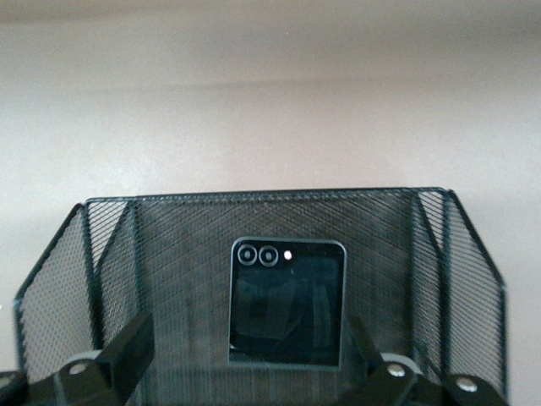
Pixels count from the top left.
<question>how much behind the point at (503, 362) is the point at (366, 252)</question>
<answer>122 mm.</answer>
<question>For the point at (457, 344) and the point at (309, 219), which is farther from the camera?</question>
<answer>The point at (309, 219).</answer>
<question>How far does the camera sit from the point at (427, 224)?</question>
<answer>247 mm.</answer>
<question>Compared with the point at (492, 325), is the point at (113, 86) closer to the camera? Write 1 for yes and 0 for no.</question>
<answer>0</answer>
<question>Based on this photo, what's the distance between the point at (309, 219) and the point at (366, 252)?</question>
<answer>56 mm.</answer>
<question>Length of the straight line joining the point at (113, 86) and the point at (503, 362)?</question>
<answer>335 mm.</answer>
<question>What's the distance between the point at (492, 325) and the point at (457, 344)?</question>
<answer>44 mm.</answer>
